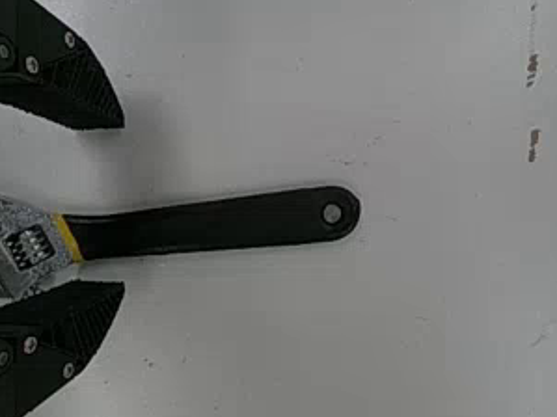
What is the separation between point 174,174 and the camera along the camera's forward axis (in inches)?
7.32

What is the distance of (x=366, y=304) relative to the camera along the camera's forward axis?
7.83 inches

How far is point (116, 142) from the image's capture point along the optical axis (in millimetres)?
182

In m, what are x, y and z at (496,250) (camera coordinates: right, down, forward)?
(0.107, 0.021, 0.204)

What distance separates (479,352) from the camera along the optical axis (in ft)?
0.68

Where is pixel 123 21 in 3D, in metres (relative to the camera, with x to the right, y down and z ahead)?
(-0.071, -0.086, 0.180)

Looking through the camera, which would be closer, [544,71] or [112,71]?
[112,71]

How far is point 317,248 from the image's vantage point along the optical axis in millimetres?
195

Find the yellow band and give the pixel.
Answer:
(66, 237)

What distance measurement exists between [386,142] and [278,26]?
0.244 ft

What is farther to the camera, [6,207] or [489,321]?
[489,321]

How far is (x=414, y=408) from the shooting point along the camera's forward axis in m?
0.20

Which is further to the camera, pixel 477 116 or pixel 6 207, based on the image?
pixel 477 116

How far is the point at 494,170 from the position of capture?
0.20m

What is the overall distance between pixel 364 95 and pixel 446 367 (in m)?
0.14

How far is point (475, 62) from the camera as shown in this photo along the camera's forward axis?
0.20 meters

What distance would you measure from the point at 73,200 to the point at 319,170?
11.5 centimetres

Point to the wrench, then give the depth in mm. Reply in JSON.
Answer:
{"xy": [144, 229], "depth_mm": 179}

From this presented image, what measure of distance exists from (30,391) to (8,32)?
109 mm
